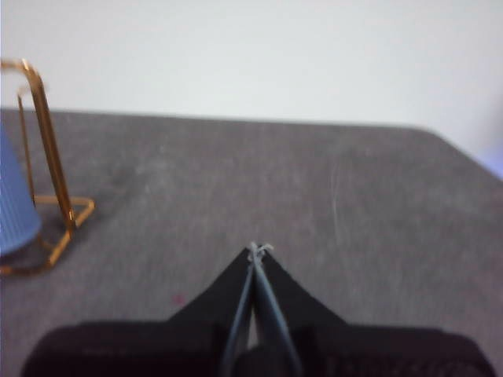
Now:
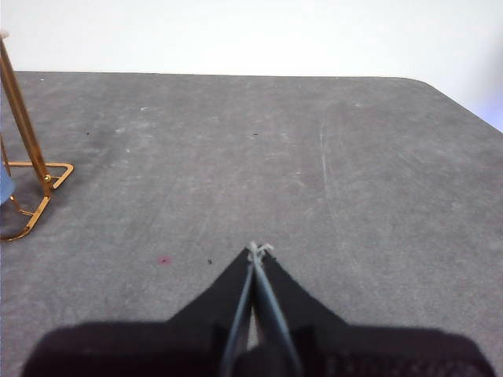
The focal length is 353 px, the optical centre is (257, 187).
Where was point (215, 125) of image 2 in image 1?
[230, 167]
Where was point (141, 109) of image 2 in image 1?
[161, 150]
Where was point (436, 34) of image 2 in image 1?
[443, 86]
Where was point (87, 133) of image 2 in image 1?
[109, 172]
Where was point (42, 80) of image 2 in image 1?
[68, 119]
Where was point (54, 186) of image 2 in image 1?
[76, 223]
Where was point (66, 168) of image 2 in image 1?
[88, 205]
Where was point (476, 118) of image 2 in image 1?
[484, 168]
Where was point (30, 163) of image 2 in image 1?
[55, 199]
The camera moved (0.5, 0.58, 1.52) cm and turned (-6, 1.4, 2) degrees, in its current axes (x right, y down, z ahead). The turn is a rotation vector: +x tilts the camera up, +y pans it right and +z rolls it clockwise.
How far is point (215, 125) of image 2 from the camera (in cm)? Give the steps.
In image 1: (230, 167)
Lens distortion: small
Without the rotation = (230, 167) rotated by (6, -1.4, -2) degrees = (220, 131)
Disparity in y = 131 - 125 = 6 px, too small to triangulate
Depth: about 51.0 cm
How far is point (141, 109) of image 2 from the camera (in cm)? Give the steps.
In image 1: (161, 150)
Lens distortion: small
Without the rotation = (161, 150) rotated by (6, -1.4, -2) degrees = (148, 115)
Disparity in x = 148 - 141 = 7 px, too small to triangulate
Depth: about 54.4 cm
